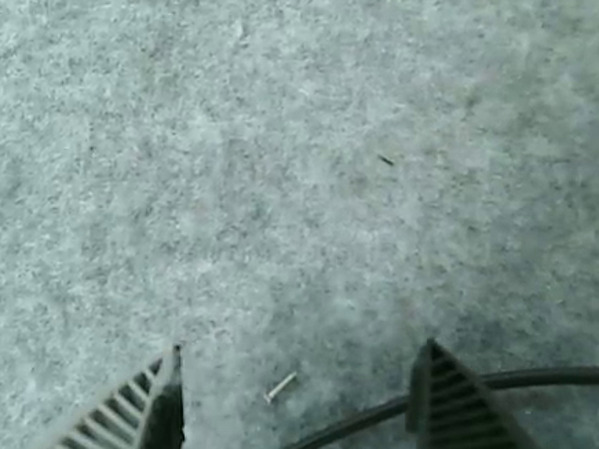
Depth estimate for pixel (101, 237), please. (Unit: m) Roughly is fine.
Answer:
The depth is 0.16 metres.
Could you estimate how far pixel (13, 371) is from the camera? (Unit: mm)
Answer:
Around 150 millimetres.
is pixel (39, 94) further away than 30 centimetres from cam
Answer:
Nope
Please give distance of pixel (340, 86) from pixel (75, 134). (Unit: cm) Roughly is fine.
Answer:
approx 7 centimetres
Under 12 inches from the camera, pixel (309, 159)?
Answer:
Yep
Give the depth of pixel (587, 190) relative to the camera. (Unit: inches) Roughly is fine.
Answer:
Looks like 6 inches.
